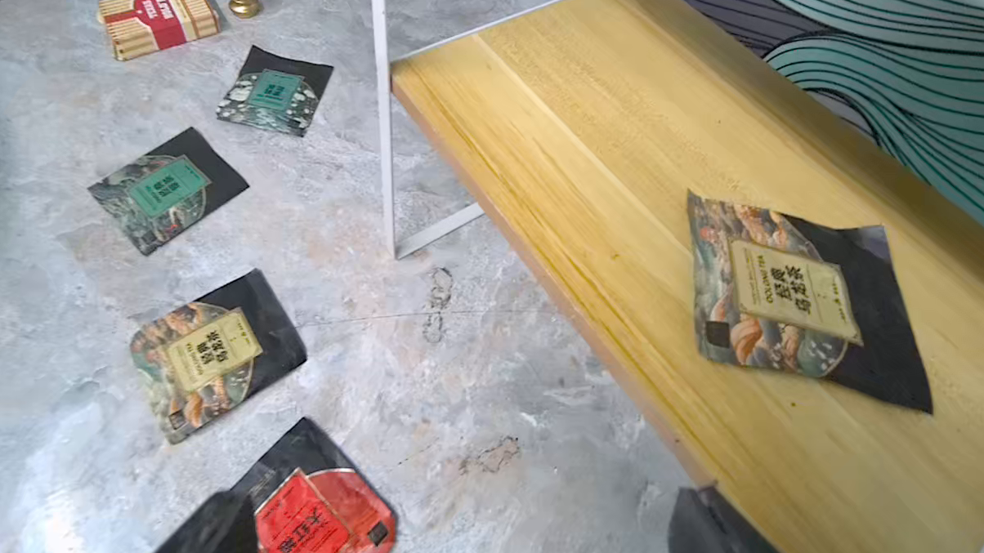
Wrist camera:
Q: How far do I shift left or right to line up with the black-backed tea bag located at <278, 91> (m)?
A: left 0.159
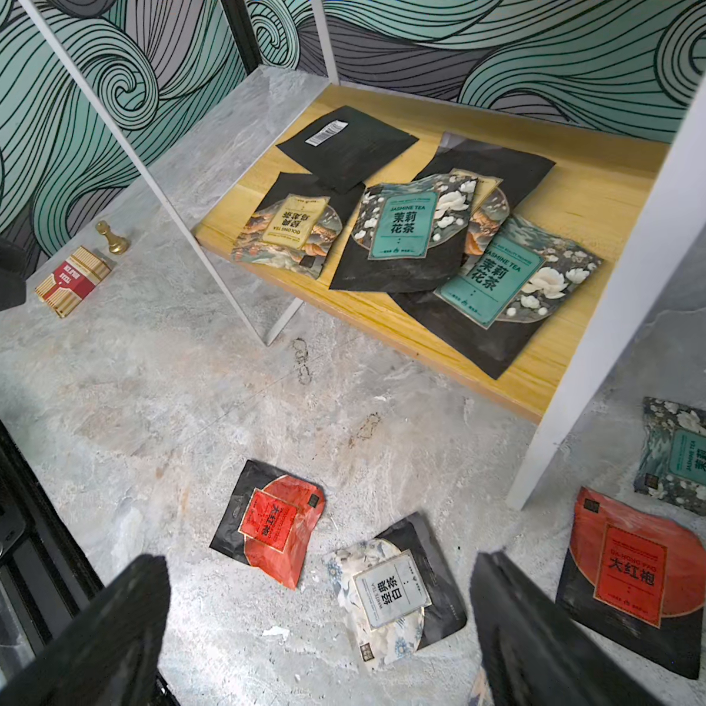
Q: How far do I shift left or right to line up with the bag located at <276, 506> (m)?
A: left 0.034
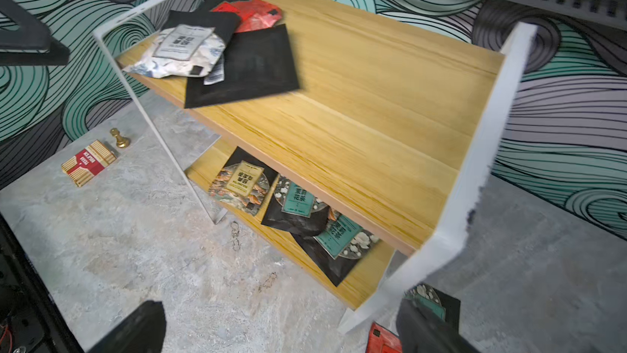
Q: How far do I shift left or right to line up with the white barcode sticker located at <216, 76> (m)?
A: left 0.051
